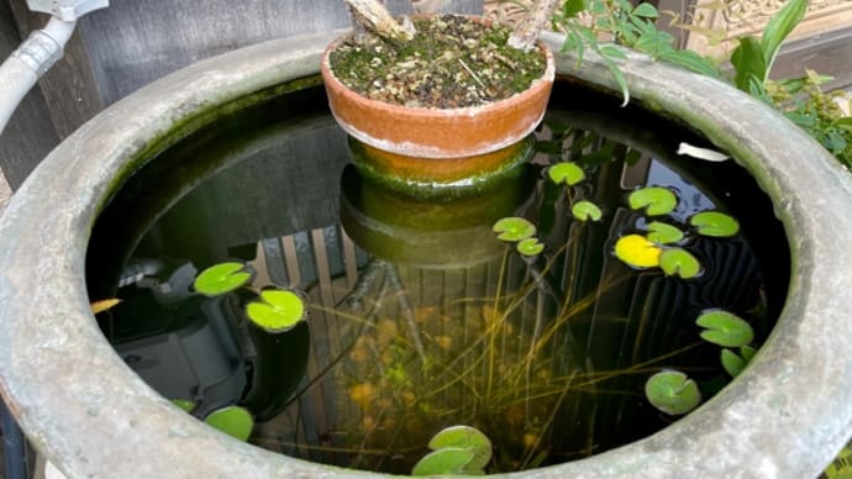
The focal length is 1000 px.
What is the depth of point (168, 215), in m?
0.883
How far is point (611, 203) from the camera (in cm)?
91.2
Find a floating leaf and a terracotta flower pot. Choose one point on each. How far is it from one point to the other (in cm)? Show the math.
Floating leaf: at (443, 462), depth ≈ 65.8 cm
Terracotta flower pot: at (437, 121), depth ≈ 83.1 cm
Gap in the image plane ≈ 24.5 cm
Depth gap = 83.1 − 65.8 = 17.3 cm
Straight-line distance = √(gap in the image plane² + depth gap²) = √(24.5² + 17.3²) = 30.0 cm
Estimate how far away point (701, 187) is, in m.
0.917
